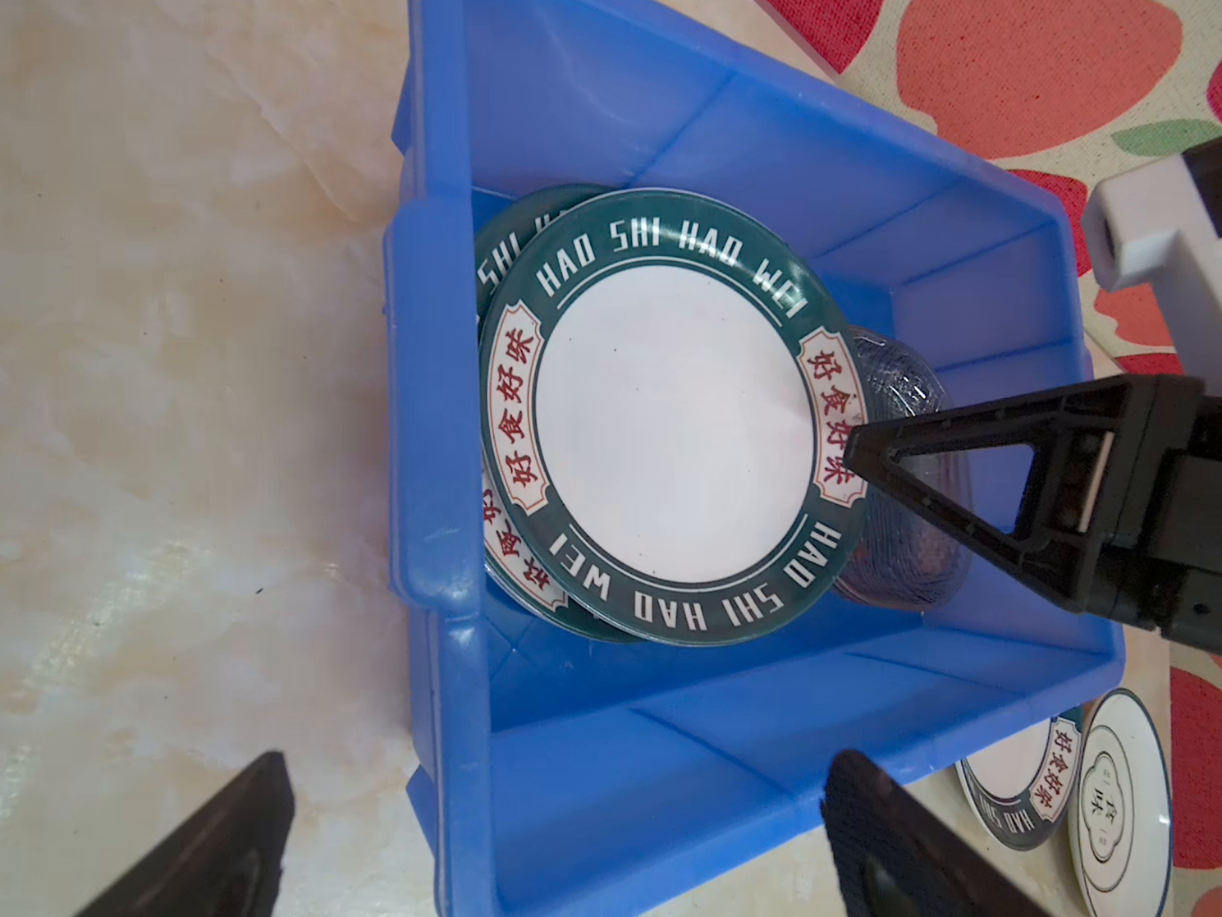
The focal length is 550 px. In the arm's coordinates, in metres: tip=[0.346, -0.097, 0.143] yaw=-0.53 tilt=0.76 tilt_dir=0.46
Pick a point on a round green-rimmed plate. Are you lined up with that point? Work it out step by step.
Round green-rimmed plate: at (674, 387)
Going straight down, the gripper lands at: (488, 725)
Offset right in the picture ~ 0.104 m
Offset up in the picture ~ 0.100 m
Picture right, in the arm's axes = (cos(yaw), sin(yaw)) = (cos(-0.53), sin(-0.53)) = (0.863, -0.506)
Picture up, in the arm's axes = (-sin(yaw), cos(yaw)) = (0.506, 0.863)
Move = offset right * picture right + offset up * picture up = 0.104 * (0.863, -0.506) + 0.100 * (0.506, 0.863) = (0.140, 0.034) m
Goal = tip + move = (0.346, -0.097) + (0.140, 0.034) = (0.486, -0.063) m
Length of the move = sqrt(0.140**2 + 0.034**2) = 0.144 m
Lined up (within 0.02 m)? 0.144 >= 0.02, so no
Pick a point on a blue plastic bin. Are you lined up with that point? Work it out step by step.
Blue plastic bin: at (613, 771)
Going straight down, the gripper lands at: (488, 725)
Offset right in the picture ~ 0.061 m
Offset up in the picture ~ -0.034 m
Picture right, in the arm's axes = (cos(yaw), sin(yaw)) = (cos(-0.53), sin(-0.53)) = (0.863, -0.506)
Picture up, in the arm's axes = (-sin(yaw), cos(yaw)) = (0.506, 0.863)
Move = offset right * picture right + offset up * picture up = 0.061 * (0.863, -0.506) + (-0.034) * (0.506, 0.863) = (0.035, -0.060) m
Goal = tip + move = (0.346, -0.097) + (0.035, -0.060) = (0.381, -0.157) m
Length of the move = sqrt(0.035**2 + (-0.060)**2) = 0.069 m
Lined up (within 0.02 m)? 0.069 >= 0.02, so no
